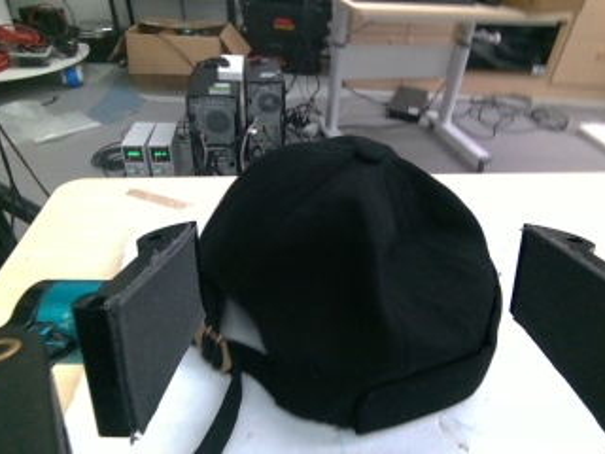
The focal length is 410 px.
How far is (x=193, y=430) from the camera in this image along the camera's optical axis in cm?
20.5

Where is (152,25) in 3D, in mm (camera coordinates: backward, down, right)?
(-2417, -1178, -877)

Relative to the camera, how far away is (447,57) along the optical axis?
1.812 m

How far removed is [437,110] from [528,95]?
35.13 inches

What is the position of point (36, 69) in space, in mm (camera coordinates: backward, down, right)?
(-2176, -824, -1383)

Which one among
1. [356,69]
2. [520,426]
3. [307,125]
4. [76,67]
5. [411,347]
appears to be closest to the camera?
[411,347]

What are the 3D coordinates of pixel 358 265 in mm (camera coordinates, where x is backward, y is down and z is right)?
(-192, 18, 26)

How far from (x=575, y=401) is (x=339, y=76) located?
1636 millimetres

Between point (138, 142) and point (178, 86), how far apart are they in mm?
953

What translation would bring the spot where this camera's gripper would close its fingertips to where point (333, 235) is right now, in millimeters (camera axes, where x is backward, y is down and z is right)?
(-85, -3, 1)

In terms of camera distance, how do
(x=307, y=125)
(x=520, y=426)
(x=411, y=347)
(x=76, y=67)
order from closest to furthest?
(x=411, y=347), (x=520, y=426), (x=307, y=125), (x=76, y=67)

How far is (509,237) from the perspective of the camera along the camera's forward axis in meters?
0.342

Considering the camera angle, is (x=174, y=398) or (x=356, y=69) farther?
(x=356, y=69)

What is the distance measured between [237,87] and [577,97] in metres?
2.395

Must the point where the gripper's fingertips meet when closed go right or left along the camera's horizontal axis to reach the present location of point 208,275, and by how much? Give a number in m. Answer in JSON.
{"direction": "left", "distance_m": 0.066}

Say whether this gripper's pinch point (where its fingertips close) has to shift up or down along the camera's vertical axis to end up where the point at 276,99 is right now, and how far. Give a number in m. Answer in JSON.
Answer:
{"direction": "up", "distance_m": 0.499}

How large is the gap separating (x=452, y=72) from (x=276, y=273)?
191.3 centimetres

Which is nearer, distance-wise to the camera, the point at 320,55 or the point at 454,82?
the point at 454,82

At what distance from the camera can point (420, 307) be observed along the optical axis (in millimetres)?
205

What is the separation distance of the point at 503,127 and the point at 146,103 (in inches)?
76.25

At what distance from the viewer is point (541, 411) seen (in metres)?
0.217

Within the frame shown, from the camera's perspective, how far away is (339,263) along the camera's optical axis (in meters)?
0.196

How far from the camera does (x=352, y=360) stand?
0.188m

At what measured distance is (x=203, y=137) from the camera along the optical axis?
1459mm

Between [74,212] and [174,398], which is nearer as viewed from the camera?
[174,398]

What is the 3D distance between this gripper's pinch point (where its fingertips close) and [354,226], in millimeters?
82

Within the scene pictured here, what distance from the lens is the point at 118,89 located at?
236.2 centimetres
